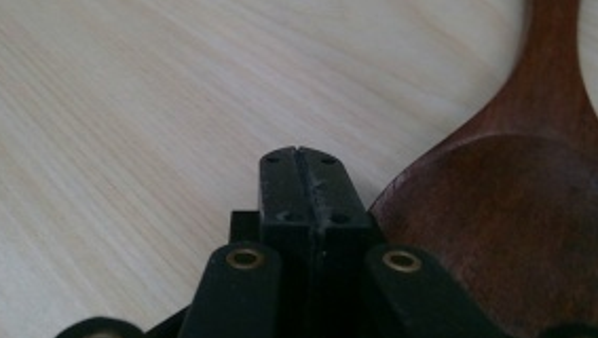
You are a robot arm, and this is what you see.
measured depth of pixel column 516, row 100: 10.6 cm
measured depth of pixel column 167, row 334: 6.4 cm
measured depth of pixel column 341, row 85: 13.2 cm
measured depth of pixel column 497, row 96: 10.8 cm
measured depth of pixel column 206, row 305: 6.1 cm
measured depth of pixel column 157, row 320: 10.9 cm
